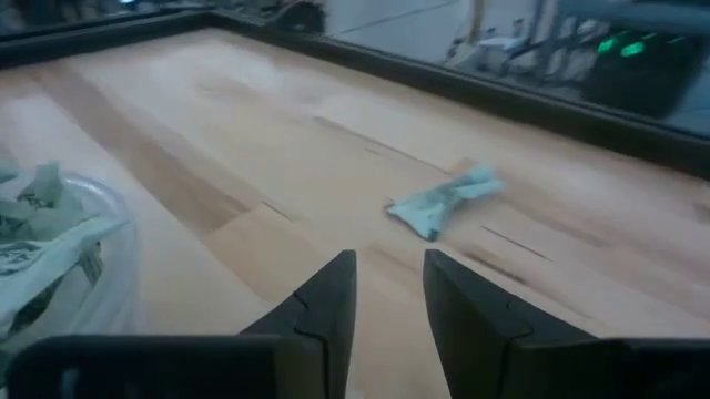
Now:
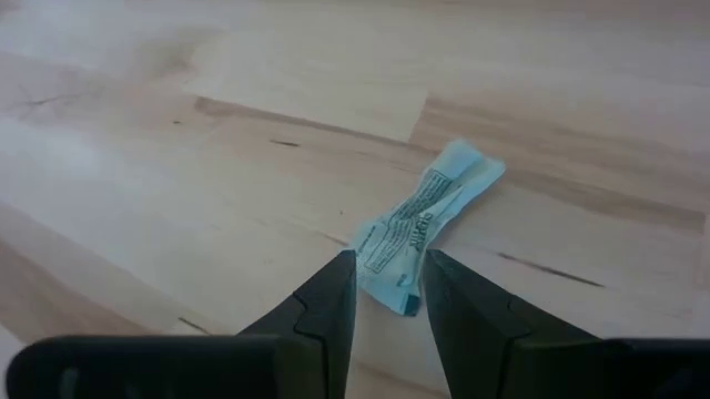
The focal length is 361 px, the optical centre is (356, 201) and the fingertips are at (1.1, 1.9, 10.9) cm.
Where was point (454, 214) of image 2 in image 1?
[471, 196]
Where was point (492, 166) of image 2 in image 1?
[497, 181]
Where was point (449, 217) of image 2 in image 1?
[468, 196]
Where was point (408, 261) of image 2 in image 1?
[437, 210]
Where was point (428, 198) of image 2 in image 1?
[458, 184]
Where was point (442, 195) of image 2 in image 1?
[466, 184]
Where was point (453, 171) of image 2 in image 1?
[475, 175]
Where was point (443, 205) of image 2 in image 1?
[466, 188]
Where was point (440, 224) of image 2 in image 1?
[462, 197]
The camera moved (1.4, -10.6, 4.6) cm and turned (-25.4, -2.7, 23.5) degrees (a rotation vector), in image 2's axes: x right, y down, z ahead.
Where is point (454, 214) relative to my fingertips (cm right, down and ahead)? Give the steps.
Same point in image 1: (471, 196)
Lens distortion: small
Corrected for the turn = (471, 196) rotated by (25.4, 2.7, -23.5) degrees = (458, -34)
Disparity in y = -34 - 214 = -248 px
Pixels from centre = -34 - 201 = -235 px
Depth = (focal length * move down - pixels from centre * move ahead) / disparity = (361 * (-10.6) - (-235) * 4.6) / (-248) = (-3826.6 - (-1081)) / (-248) = -2745.6 / (-248) = 11.1 cm
Right of the camera = (x - centre x) * depth / focal length = (454 - 356) * 11.1 / 361 = 3.0 cm
Down from the camera = (y - centre y) * depth / focal length = (214 - 201) * 11.1 / 361 = 0.4 cm
From the fingertips = (right, down, depth) - fingertips = (3.0, 0.4, 11.1) - (1.1, 1.9, 10.9) = (1.9, -1.5, 0.2) cm
Between the fingers? maybe
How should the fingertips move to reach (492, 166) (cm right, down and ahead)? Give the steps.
Same point in image 1: (497, 181)
Lens distortion: small
Corrected for the turn = (497, 181) rotated by (25.4, 2.7, -23.5) degrees = (483, -68)
Disparity in y = -68 - 166 = -234 px
Pixels from centre = -68 - 201 = -269 px
Depth = (focal length * move down - pixels from centre * move ahead) / disparity = (361 * (-10.6) - (-269) * 4.6) / (-234) = (-3826.6 - (-1237.4)) / (-234) = -2589.2 / (-234) = 11.1 cm
Right of the camera = (x - centre x) * depth / focal length = (492 - 356) * 11.1 / 361 = 4.2 cm
Down from the camera = (y - centre y) * depth / focal length = (166 - 201) * 11.1 / 361 = -1.1 cm
From the fingertips = (right, down, depth) - fingertips = (4.2, -1.1, 11.1) - (1.1, 1.9, 10.9) = (3.1, -3.0, 0.2) cm
Between the fingers? no
